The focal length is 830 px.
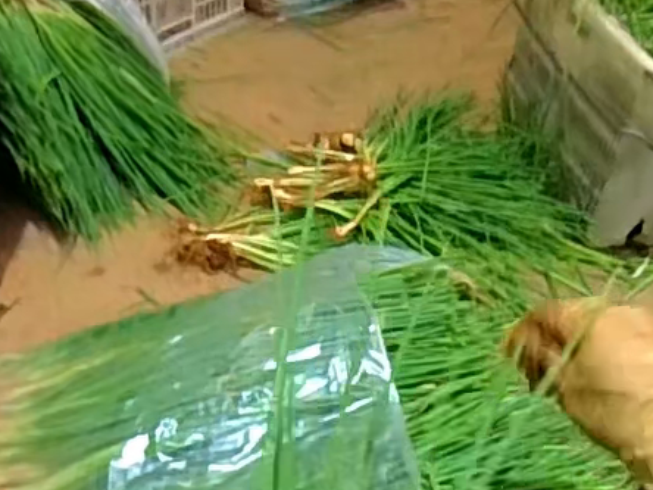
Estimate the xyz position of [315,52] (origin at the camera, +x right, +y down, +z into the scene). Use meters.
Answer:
(-0.022, -0.384, 1.641)

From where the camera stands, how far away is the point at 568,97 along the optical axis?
1.239 meters

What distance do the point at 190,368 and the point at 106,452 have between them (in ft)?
0.301

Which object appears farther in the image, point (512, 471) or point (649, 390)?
point (512, 471)

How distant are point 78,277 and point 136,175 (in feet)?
0.625

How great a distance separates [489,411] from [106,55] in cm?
90.1

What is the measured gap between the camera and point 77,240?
1.220 meters

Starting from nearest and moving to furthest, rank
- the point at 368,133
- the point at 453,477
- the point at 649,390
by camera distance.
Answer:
the point at 649,390 < the point at 453,477 < the point at 368,133

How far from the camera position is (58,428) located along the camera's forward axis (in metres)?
0.703

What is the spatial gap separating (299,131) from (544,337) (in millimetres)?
978

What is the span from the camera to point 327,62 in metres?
1.621

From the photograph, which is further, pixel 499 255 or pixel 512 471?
pixel 499 255

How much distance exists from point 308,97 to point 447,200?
1.290ft

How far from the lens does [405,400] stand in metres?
0.666

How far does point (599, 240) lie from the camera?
1269mm

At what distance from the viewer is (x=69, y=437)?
0.690m

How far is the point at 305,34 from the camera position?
5.515 feet

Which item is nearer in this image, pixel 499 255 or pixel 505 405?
pixel 505 405

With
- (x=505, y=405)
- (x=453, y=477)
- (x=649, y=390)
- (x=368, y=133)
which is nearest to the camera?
(x=649, y=390)

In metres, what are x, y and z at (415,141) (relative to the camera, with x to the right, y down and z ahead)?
(0.140, -0.163, 1.306)

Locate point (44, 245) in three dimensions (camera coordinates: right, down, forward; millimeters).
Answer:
(-415, -1, 1225)

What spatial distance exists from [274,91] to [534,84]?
47.0 cm

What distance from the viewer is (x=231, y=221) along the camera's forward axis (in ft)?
4.282
